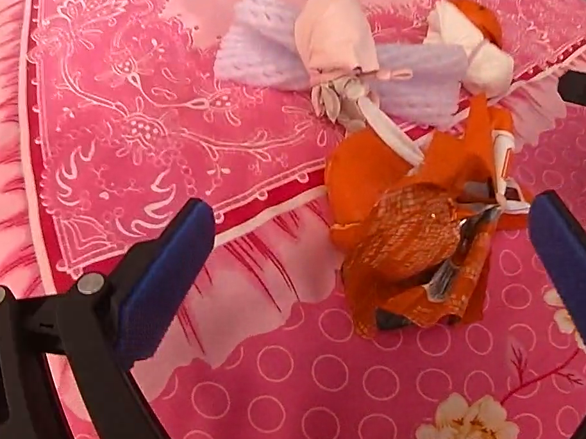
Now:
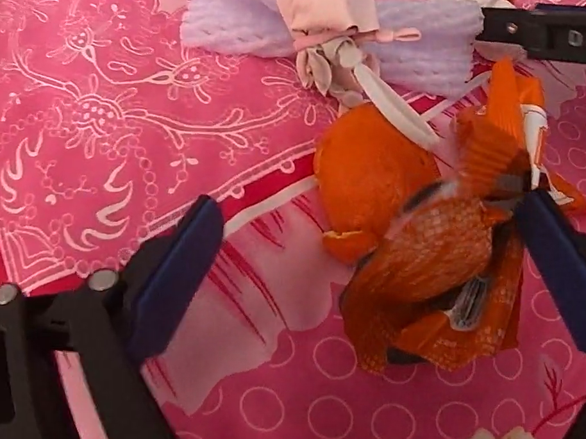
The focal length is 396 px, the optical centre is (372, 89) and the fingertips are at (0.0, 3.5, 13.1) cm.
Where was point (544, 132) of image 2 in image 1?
[511, 152]
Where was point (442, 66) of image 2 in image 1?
[433, 100]
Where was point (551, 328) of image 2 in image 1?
[518, 315]
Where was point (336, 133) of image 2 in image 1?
[341, 151]
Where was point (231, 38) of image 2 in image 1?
[257, 73]
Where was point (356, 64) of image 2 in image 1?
[360, 97]
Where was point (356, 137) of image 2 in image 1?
[357, 155]
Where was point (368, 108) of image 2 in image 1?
[368, 132]
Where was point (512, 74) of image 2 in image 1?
[486, 105]
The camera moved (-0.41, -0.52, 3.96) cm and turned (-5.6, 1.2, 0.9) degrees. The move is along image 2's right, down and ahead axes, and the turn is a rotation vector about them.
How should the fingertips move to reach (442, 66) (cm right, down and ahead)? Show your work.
Match in image 1: (433, 100)
Lens distortion: too large to triangulate
Depth by eye: about 20.0 cm
Right of the camera = (x - centre x) * depth / focal length = (442 - 372) * 20.0 / 396 = 3.5 cm
Down from the camera = (y - centre y) * depth / focal length = (66 - 89) * 20.0 / 396 = -1.2 cm
From the fingertips = (right, down, depth) - fingertips = (3.5, -1.2, 20.0) - (0.0, 3.5, 13.1) = (3.5, -4.7, 6.9) cm
Between the fingers? no
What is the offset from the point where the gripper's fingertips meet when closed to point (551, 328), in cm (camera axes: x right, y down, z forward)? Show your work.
Match in image 1: (518, 315)
Lens distortion: too large to triangulate
Depth by eye: about 11.8 cm
Right of the camera: about 6.8 cm
Down from the camera: about 9.0 cm
From the fingertips = (right, down, depth) - fingertips = (6.8, 9.0, 11.8) - (0.0, 3.5, 13.1) = (6.8, 5.5, -1.3) cm
Between the fingers? no
